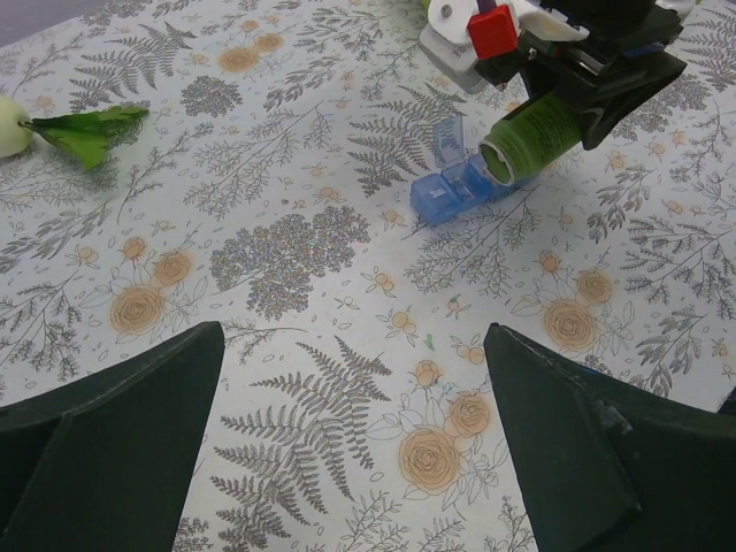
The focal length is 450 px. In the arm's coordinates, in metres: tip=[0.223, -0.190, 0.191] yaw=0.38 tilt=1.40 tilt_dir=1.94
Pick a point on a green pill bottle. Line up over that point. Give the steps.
Green pill bottle: at (537, 131)
Spot straight below the gripper: (348, 436)
Gap right in the image ≈ 0.130 m
Gap up in the image ≈ 0.191 m
Image right, in the arm's axes = (cos(yaw), sin(yaw)) = (cos(0.38), sin(0.38)) = (0.929, 0.371)
Image up, in the arm's axes = (-sin(yaw), cos(yaw)) = (-0.371, 0.929)
Move = gap right × image right + gap up × image up = 0.130 × (0.929, 0.371) + 0.191 × (-0.371, 0.929) = (0.050, 0.226) m
Goal = tip + move = (0.223, -0.190) + (0.050, 0.226) = (0.273, 0.036) m
Distance to move = √(0.050² + 0.226²) = 0.231 m
Already lined up (within 0.02 m)? 0.231 ≥ 0.02, so no
